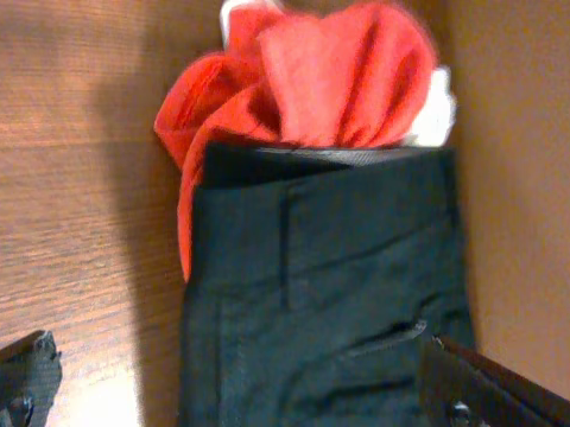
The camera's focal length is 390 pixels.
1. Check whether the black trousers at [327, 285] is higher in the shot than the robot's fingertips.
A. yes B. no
A
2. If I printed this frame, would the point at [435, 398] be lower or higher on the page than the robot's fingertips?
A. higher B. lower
B
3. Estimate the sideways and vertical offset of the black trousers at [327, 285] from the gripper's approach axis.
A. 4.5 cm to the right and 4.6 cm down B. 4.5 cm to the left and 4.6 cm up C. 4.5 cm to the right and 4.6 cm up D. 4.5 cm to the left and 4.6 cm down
A
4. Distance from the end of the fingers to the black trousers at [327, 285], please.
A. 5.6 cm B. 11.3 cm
B
